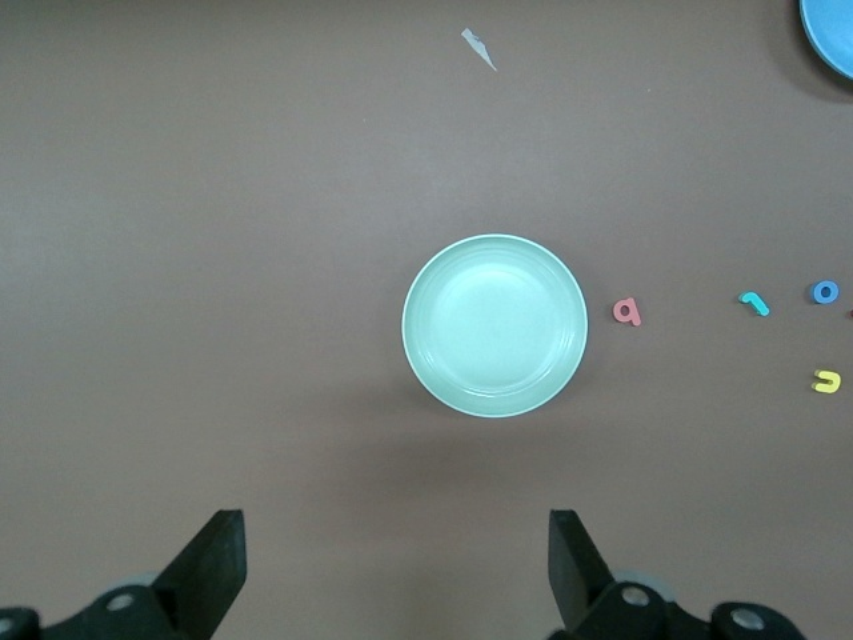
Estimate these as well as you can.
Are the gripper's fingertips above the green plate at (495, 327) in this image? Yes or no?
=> no
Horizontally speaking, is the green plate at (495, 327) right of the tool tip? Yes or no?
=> yes
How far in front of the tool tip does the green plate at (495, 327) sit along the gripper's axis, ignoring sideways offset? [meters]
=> 0.407 meters
